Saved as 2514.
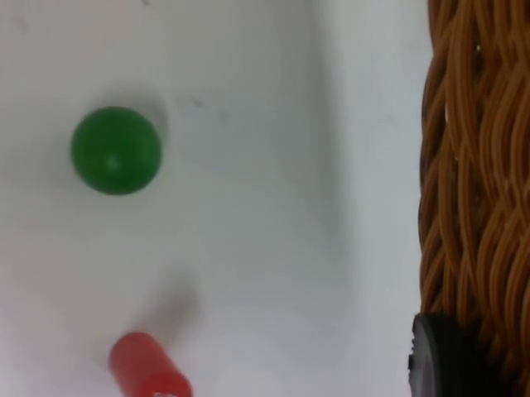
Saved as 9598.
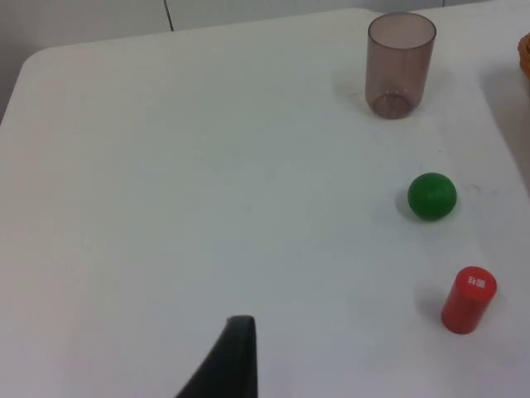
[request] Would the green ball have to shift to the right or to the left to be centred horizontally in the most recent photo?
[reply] Left.
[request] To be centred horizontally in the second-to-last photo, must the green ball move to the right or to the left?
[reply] Right.
